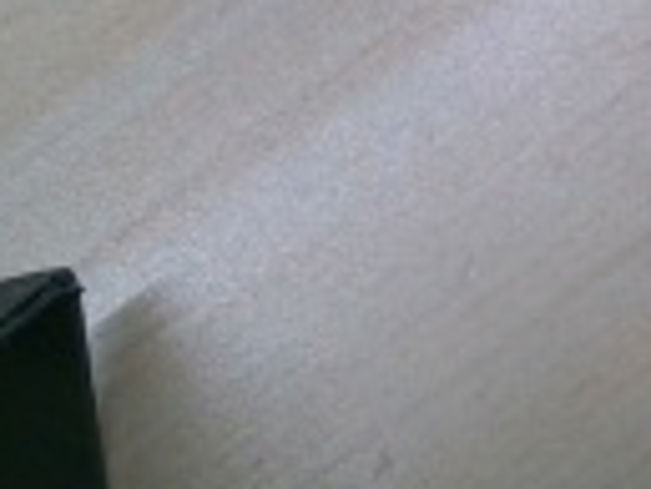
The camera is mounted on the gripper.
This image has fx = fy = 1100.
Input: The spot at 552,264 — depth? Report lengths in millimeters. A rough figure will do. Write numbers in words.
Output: Ninety-eight millimetres
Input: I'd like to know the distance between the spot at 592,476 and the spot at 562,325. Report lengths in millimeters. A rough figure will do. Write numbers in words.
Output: Fourteen millimetres
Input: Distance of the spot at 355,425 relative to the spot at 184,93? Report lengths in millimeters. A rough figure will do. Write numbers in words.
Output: Thirty-five millimetres
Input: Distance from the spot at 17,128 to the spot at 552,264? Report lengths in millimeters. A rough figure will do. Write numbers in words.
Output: Fifty-one millimetres
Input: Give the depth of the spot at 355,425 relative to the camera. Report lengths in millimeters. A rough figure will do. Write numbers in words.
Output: Ninety-nine millimetres
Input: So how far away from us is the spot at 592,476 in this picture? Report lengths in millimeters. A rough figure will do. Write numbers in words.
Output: Ninety-five millimetres
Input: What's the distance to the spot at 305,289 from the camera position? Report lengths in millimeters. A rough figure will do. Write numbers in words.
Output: One hundred one millimetres
